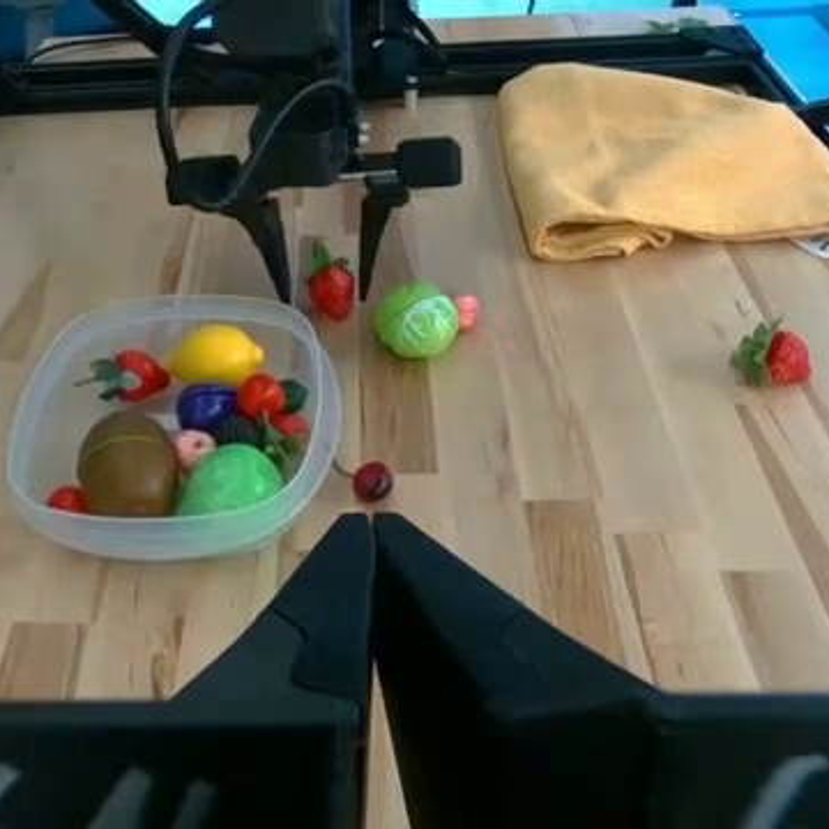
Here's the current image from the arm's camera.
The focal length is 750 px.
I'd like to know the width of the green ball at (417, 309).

I'd put it at 48 millimetres.

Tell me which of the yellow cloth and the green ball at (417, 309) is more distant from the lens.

It's the yellow cloth.

